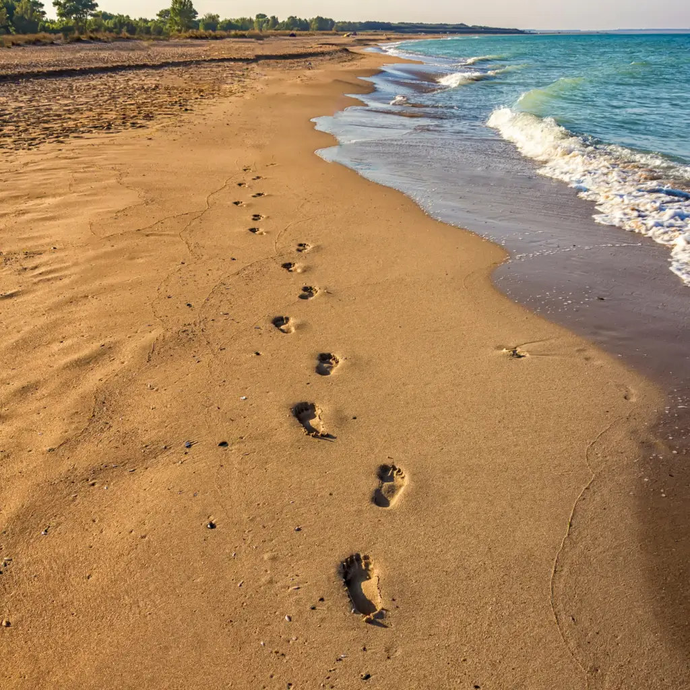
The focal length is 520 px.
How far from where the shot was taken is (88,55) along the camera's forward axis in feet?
83.3

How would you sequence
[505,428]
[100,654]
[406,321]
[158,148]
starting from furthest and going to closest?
1. [158,148]
2. [406,321]
3. [505,428]
4. [100,654]

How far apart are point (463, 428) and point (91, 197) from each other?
5.67 meters

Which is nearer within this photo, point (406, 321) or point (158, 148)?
point (406, 321)

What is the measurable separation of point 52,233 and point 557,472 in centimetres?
532

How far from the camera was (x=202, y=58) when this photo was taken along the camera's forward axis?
2734cm

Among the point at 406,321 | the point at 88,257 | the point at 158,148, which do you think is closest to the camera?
the point at 406,321

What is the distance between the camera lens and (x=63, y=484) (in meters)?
2.66

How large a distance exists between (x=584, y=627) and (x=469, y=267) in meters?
3.61

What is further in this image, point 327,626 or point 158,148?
point 158,148

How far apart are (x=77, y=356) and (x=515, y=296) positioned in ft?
11.8

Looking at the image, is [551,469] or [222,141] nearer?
[551,469]

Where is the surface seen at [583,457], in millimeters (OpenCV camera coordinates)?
(1353, 639, 2943)

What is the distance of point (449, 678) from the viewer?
76.7 inches

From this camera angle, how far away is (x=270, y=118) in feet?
40.6

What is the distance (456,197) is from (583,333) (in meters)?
3.66

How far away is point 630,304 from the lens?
4531mm

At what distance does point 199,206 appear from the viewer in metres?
6.46

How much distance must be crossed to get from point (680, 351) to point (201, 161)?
729 centimetres

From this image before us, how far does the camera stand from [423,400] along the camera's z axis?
334 centimetres

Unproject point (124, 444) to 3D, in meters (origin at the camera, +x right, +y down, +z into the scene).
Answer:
(-1.24, 0.56, 2.93)

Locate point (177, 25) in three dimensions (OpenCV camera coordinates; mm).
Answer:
(-19253, -36685, 59750)

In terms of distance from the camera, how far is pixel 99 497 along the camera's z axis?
2.62 meters
